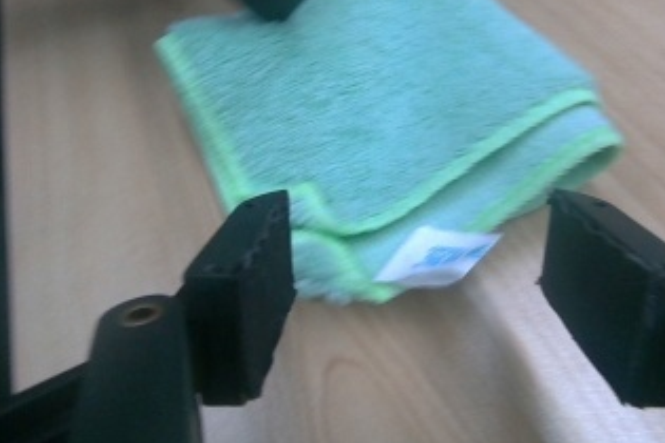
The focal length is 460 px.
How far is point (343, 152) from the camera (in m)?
0.160
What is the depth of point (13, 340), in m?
0.160
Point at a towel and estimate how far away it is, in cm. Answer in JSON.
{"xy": [397, 106], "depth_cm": 16.6}
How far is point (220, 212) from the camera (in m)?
0.175
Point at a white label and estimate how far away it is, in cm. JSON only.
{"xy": [438, 254], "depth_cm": 13.4}
